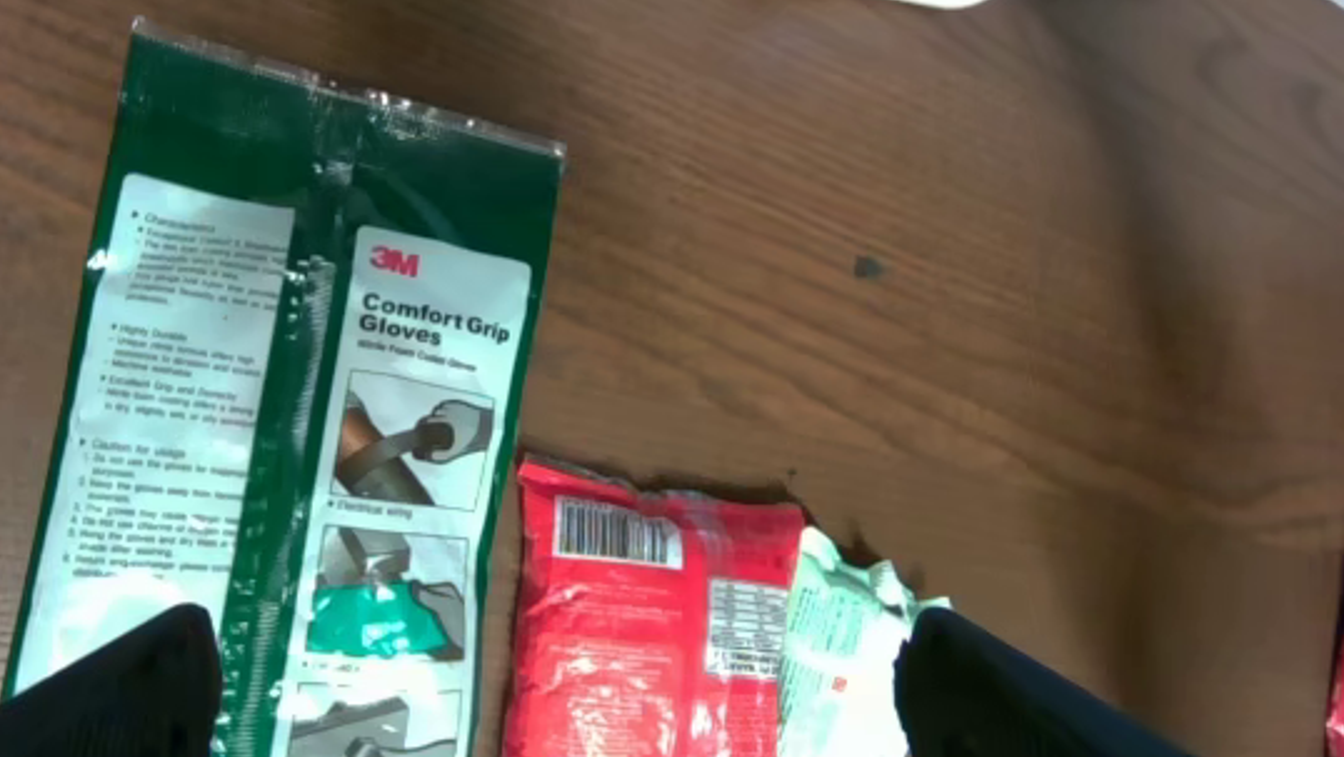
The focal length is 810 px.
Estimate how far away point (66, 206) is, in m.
0.24
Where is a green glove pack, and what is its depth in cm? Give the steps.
Position in the image: (323, 236)
Endpoints: (65, 395), (504, 479)
Span in the image = sqrt((504 - 65)**2 + (479 - 395)**2) = 447 px
Real span ~ 13.2 cm
Distance from the camera = focal length * real span / span in the image = 810 * 13.2 / 447 = 23.9 cm
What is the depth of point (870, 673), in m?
0.29
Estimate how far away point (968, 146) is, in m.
0.38
